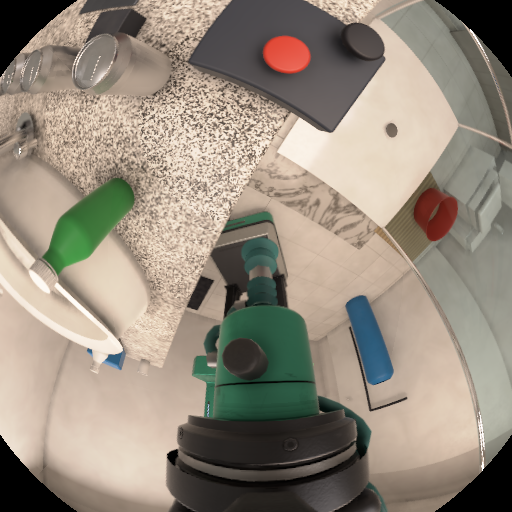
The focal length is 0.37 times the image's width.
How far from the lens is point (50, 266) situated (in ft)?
0.359

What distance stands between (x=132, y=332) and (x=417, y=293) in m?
2.441

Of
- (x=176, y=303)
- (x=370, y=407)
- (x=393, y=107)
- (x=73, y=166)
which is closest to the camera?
(x=73, y=166)

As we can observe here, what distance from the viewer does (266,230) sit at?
1.082 m

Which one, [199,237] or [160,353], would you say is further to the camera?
[160,353]

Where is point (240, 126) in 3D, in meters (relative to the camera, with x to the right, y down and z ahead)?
(-0.020, -0.165, 0.200)

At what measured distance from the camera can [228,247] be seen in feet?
3.730

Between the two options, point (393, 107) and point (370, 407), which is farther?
point (370, 407)

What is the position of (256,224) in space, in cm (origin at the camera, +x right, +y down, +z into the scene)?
(0.3, -18.9, 111.8)

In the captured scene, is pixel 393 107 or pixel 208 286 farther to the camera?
pixel 208 286

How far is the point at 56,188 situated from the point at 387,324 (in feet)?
8.547

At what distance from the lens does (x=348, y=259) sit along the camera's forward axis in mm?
1559

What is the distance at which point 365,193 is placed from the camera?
1101 mm

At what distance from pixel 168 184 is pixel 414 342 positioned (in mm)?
2298

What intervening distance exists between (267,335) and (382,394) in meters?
2.393

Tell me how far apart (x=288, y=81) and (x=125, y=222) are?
1.101ft

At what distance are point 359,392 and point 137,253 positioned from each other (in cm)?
254.4

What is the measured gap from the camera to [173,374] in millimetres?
1471

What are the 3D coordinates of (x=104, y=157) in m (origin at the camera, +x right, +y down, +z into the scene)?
(-0.243, -0.158, 0.203)

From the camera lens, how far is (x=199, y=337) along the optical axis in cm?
191.2

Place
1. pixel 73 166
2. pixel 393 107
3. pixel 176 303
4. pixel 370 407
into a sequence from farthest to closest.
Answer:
pixel 370 407, pixel 393 107, pixel 176 303, pixel 73 166

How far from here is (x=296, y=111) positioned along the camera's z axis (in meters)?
0.161

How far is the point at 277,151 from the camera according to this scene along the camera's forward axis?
951mm
